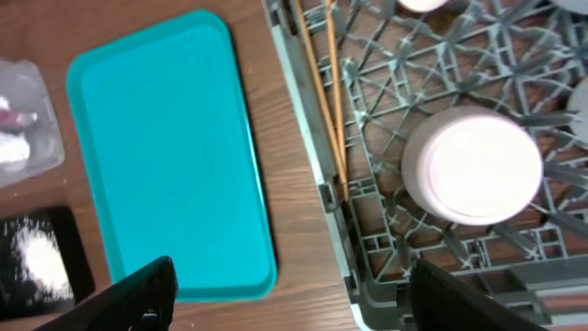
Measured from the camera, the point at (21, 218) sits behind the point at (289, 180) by 12 cm.
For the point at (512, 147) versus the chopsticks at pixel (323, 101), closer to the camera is the point at (512, 147).
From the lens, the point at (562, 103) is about 30 cm away.
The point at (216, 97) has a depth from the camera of 42 cm.
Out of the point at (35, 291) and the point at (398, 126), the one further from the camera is the point at (35, 291).
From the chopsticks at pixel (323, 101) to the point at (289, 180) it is 12 cm.
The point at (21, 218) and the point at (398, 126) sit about 65 cm from each other.
